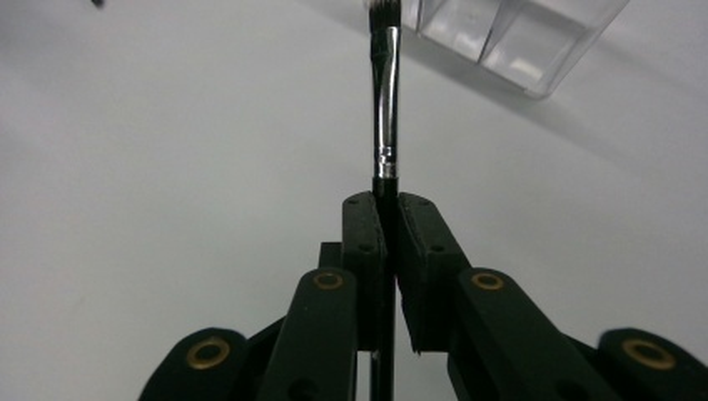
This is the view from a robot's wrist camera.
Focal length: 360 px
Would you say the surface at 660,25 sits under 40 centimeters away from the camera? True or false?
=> True.
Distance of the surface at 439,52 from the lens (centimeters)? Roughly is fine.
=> The surface at 439,52 has a depth from the camera of 22 centimeters.
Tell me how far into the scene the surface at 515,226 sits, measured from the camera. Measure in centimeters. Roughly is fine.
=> Judging by eye, the surface at 515,226 is 18 centimeters from the camera.
